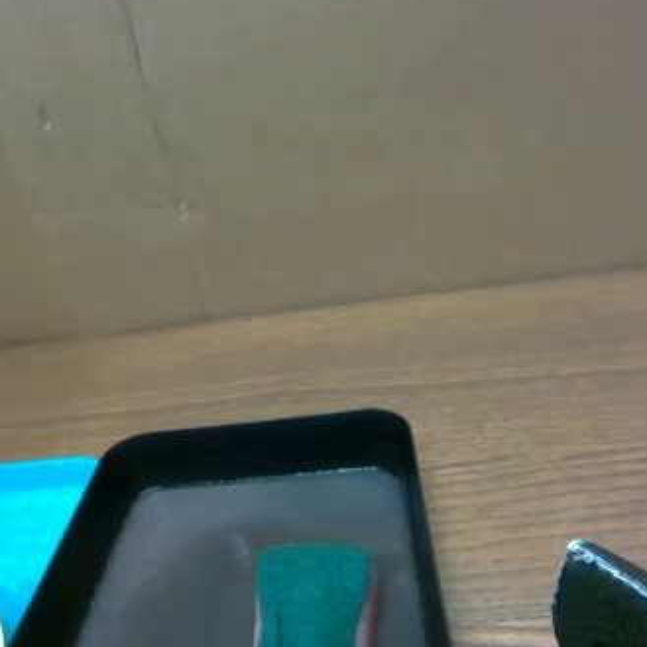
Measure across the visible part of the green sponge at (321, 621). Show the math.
Real size ≈ 4.7 cm
Edges: (259, 618), (371, 625)
Size in the image = √((371 - 259)² + (625 - 618)²) = 112 px
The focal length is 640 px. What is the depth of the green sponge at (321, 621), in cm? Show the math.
Depth = focal length · real size / size in the image = 640 · 4.7 / 112 = 26.9 cm
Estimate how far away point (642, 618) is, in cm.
7.5
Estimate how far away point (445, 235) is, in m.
0.579
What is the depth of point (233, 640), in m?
0.301
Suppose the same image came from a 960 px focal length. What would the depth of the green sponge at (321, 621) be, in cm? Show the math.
Depth = focal length · real size / size in the image = 960 · 4.7 / 112 = 40.3 cm
